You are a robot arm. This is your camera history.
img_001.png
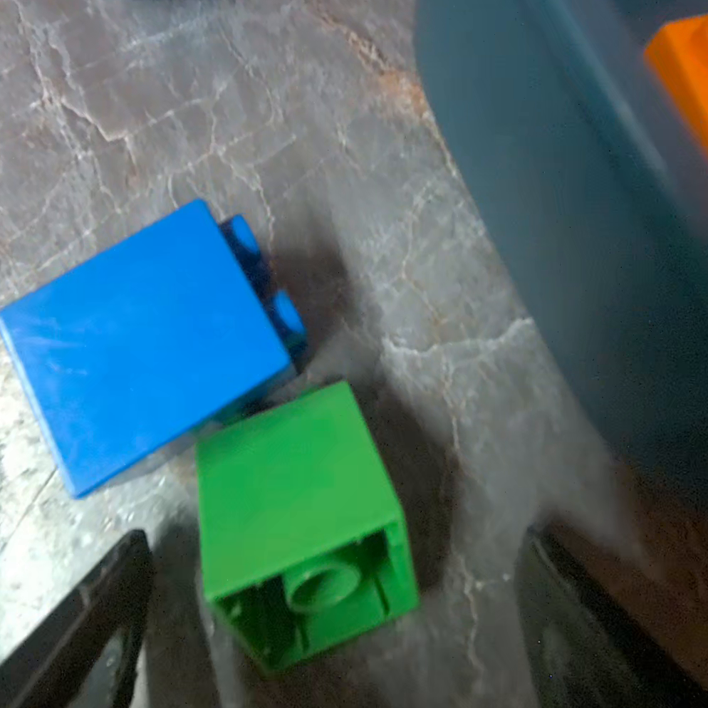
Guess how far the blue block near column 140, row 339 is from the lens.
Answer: 78 mm
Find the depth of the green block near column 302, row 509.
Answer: 77 mm
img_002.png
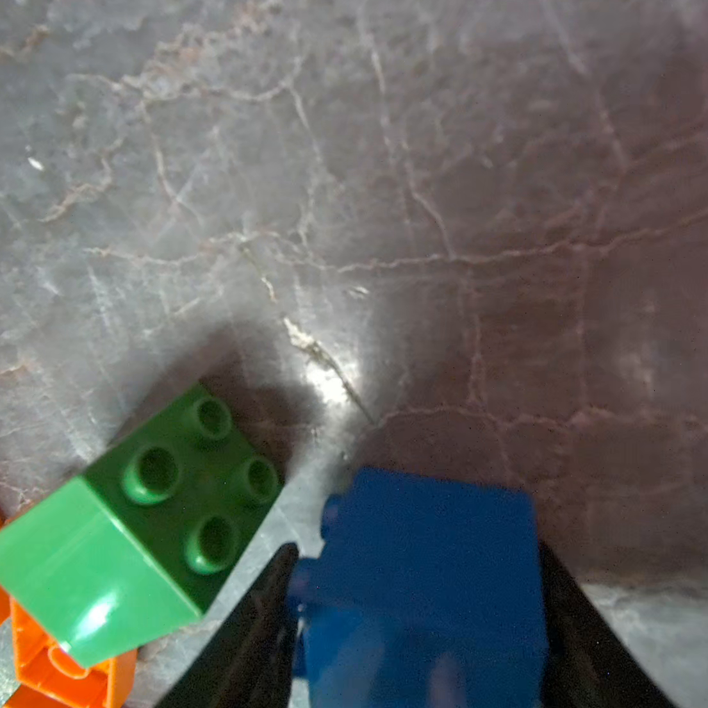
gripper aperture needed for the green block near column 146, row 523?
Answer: 32 mm
